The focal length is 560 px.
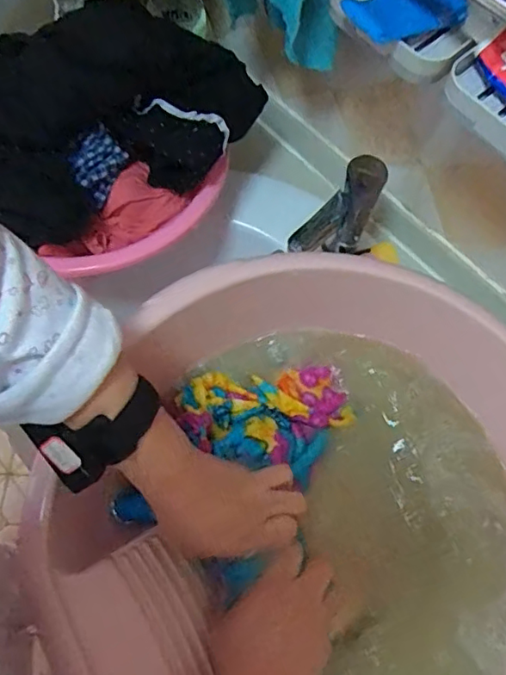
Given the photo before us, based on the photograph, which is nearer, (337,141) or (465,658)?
(465,658)

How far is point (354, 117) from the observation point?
70.8cm

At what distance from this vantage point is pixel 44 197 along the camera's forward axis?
1.896 feet

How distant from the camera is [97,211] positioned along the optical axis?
23.75 inches

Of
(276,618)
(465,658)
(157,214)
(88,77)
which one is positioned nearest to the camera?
(276,618)

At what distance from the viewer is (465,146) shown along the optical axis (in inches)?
23.14

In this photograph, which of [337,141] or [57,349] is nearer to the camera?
[57,349]

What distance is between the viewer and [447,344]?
57.6cm

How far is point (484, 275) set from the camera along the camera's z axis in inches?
27.34

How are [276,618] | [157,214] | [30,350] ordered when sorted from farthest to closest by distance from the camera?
[157,214] > [276,618] > [30,350]

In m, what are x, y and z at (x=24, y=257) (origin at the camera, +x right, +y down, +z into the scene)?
(-0.133, -0.048, 0.318)

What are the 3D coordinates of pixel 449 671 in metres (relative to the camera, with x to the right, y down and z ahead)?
(0.164, 0.278, 0.494)

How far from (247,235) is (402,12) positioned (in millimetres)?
346

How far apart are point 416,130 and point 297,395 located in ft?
1.093

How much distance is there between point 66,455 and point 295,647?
0.692ft

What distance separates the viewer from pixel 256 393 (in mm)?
554

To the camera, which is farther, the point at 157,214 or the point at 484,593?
the point at 157,214

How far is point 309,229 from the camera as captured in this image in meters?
0.615

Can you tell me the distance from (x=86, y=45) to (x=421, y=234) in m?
0.468

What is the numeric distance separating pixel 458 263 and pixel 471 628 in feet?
1.386

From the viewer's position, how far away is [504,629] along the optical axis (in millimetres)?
508

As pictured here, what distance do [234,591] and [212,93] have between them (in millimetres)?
496

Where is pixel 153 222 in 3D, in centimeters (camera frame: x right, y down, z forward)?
(-11.4, -13.4, 62.8)
